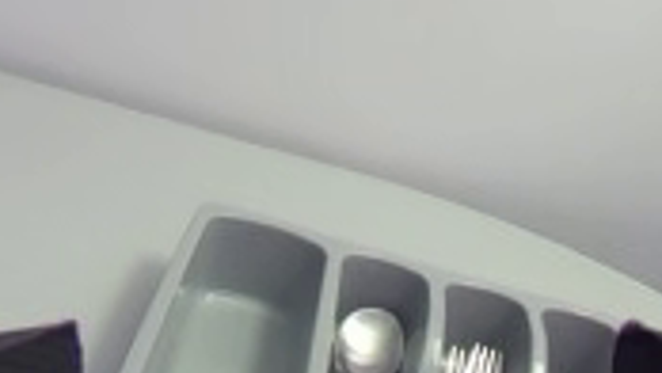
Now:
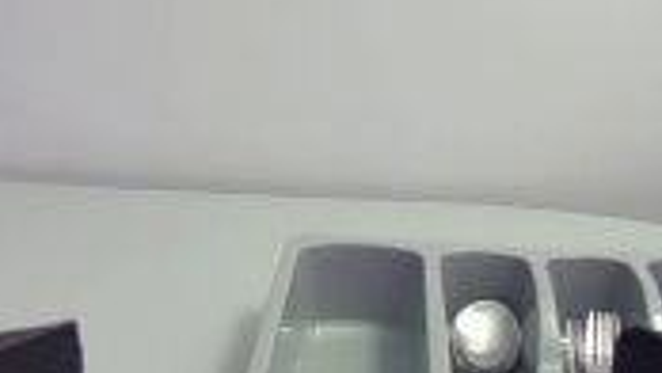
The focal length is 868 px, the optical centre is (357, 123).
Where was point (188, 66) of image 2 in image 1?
out of view
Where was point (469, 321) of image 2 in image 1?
[355, 329]
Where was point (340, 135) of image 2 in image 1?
[280, 82]
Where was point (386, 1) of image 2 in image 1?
out of view
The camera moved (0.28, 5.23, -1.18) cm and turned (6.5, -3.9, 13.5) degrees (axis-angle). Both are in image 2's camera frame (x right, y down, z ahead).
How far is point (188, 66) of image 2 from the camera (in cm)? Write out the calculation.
Match in image 1: out of view, so can't triangulate
Depth by eye: about 79.1 cm
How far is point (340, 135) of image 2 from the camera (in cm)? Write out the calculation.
Match in image 1: (280, 82)
Lens distortion: small
With the camera's turn undone = (280, 82) rotated by (-6.5, 3.9, -13.5) degrees = (343, 192)
Shift in y = 192 - 135 = 57 px
Pixels from centre = 192 - 123 = 69 px
Depth = (focal length * move down - pixels from centre * move ahead) / shift = (868 * 5.23 - 69 * (-1.18)) / 57 = (4539.64 - (-81.42)) / 57 = 4621.06 / 57 = 81.1 cm
